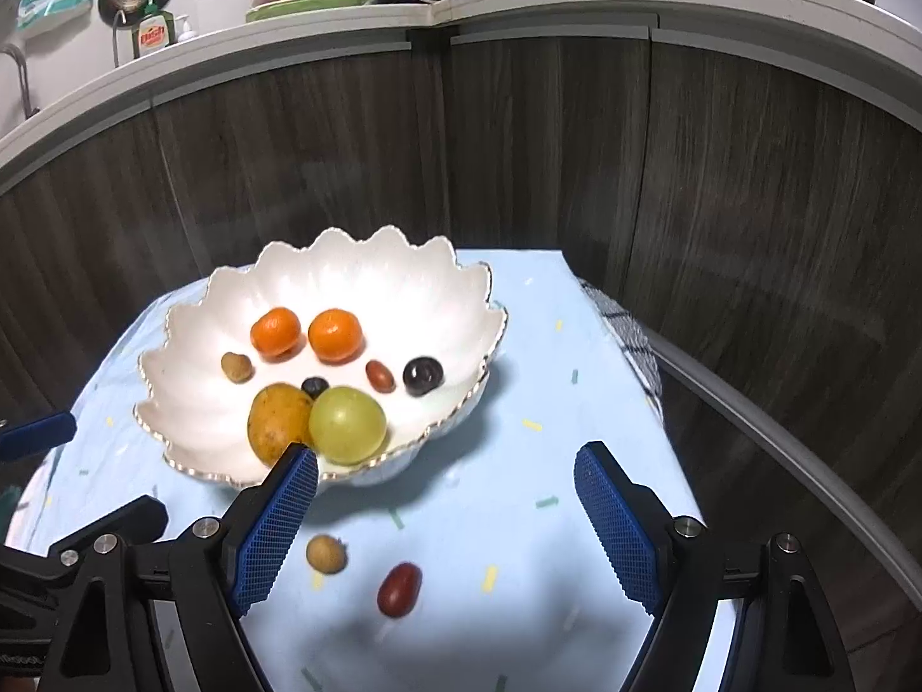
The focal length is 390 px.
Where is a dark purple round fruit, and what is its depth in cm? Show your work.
Pixel: (423, 373)
Edge pixels: (404, 384), (441, 365)
Apparent size = √((441 - 404)² + (384 - 365)²) = 42 px
Physical size ≈ 2.9 cm
Distance from the camera = focal length × physical size / apparent size = 390 × 2.9 / 42 = 26.9 cm
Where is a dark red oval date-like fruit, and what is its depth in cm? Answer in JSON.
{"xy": [399, 591], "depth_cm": 16.7}
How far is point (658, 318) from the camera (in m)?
0.384
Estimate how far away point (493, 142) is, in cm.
50.8
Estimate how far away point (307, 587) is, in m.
0.179
